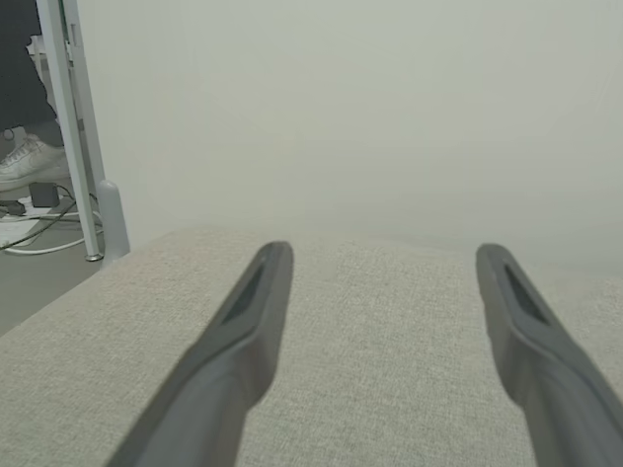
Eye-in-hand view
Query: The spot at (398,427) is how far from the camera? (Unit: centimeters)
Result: Around 25.9 cm.
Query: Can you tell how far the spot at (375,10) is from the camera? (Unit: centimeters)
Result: Around 65.0 cm.
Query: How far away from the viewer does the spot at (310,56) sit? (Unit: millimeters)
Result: Around 714 mm.
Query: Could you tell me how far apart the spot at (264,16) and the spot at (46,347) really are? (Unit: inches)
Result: Around 21.4 in.
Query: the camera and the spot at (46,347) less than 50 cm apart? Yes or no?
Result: Yes.
